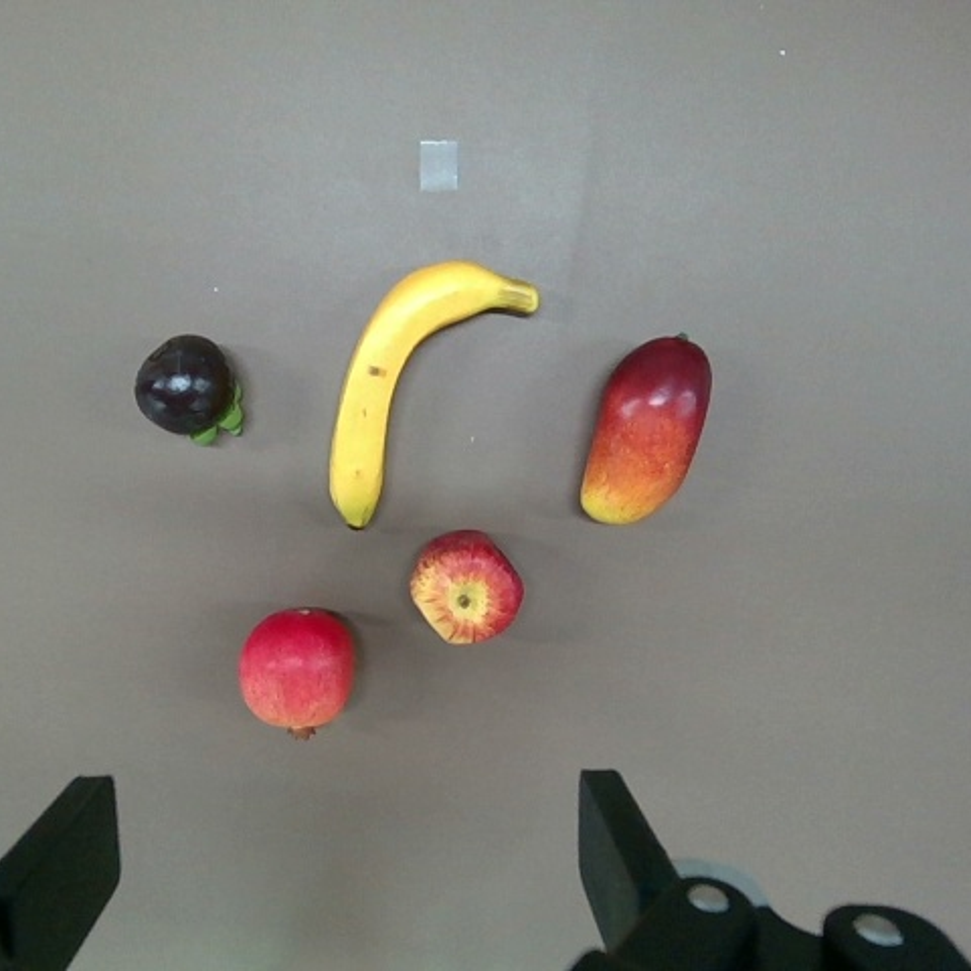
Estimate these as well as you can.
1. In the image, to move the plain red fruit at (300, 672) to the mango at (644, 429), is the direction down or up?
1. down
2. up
2. up
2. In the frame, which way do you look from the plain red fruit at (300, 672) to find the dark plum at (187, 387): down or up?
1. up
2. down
1. up
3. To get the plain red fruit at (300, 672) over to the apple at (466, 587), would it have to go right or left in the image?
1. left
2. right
2. right
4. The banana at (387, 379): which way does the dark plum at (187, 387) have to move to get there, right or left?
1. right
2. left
1. right
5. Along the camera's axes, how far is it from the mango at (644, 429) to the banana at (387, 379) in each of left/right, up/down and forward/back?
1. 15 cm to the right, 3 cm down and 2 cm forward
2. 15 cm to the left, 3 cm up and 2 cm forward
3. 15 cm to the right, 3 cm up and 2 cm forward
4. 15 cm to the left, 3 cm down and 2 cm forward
2. 15 cm to the left, 3 cm up and 2 cm forward
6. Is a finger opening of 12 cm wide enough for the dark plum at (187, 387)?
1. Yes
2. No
1. Yes
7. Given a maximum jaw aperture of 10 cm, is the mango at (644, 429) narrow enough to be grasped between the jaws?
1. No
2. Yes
2. Yes
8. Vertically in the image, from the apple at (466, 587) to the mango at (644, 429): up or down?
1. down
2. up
2. up
